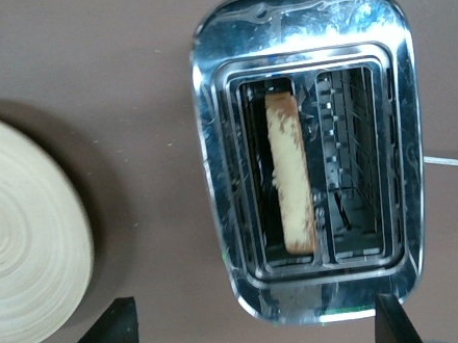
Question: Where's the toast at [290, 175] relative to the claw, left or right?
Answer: Right

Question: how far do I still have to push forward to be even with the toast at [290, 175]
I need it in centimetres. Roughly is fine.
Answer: 9 centimetres

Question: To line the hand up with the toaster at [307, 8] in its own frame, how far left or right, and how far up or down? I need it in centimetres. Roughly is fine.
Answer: 3 centimetres to the right, 14 centimetres up

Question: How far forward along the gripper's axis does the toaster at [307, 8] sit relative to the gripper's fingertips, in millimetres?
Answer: 108 millimetres

